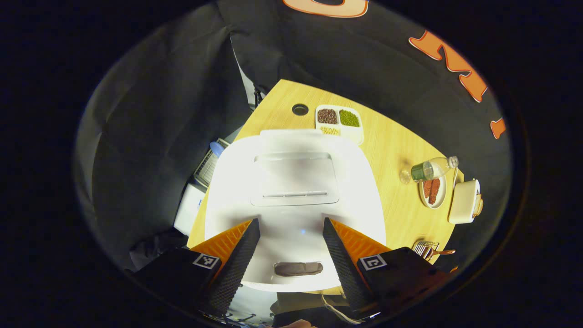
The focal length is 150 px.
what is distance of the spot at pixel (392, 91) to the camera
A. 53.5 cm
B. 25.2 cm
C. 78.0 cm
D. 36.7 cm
D

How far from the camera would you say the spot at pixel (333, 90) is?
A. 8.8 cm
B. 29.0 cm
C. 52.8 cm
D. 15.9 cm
C

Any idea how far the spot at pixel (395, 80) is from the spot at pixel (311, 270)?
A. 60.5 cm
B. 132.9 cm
A

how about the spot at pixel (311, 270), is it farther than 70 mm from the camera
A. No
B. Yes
B

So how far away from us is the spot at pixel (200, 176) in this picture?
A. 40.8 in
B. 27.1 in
A

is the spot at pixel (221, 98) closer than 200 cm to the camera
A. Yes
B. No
A

